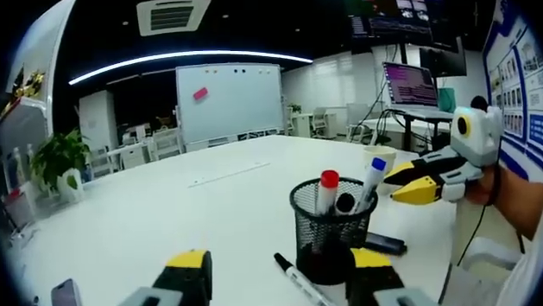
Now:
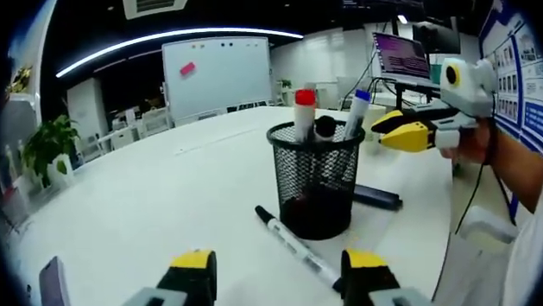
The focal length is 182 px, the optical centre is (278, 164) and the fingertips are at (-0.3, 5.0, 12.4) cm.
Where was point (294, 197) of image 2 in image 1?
[310, 246]
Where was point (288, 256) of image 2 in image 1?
[304, 300]
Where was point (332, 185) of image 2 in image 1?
[345, 238]
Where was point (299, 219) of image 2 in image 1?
[315, 268]
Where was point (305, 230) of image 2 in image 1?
[319, 278]
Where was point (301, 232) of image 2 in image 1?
[316, 279]
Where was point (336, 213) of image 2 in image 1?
[347, 263]
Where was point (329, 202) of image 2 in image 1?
[341, 254]
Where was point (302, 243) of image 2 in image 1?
[316, 289]
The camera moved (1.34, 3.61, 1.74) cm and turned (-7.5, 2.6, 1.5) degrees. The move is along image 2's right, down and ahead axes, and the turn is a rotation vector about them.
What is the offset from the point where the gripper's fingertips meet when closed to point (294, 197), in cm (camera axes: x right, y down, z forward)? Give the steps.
Same point in image 1: (310, 246)
Lens distortion: too large to triangulate
Estimated depth ≈ 15.2 cm
Right of the camera = (x - centre x) · depth / focal length = (294 - 278) · 15.2 / 182 = 1.3 cm
Down from the camera = (y - centre y) · depth / focal length = (197 - 164) · 15.2 / 182 = 2.8 cm
From the fingertips = (right, down, depth) - fingertips = (1.3, 2.8, 15.2) - (-0.3, 5.0, 12.4) = (1.6, -2.2, 2.8) cm
Between the fingers? no
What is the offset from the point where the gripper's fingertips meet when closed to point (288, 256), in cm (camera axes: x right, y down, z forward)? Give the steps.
Same point in image 1: (304, 300)
Lens distortion: too large to triangulate
Estimated depth ≈ 15.1 cm
Right of the camera ≈ 0.9 cm
Down from the camera ≈ 8.4 cm
From the fingertips = (right, down, depth) - fingertips = (0.9, 8.4, 15.1) - (-0.3, 5.0, 12.4) = (1.2, 3.4, 2.7) cm
Between the fingers? no
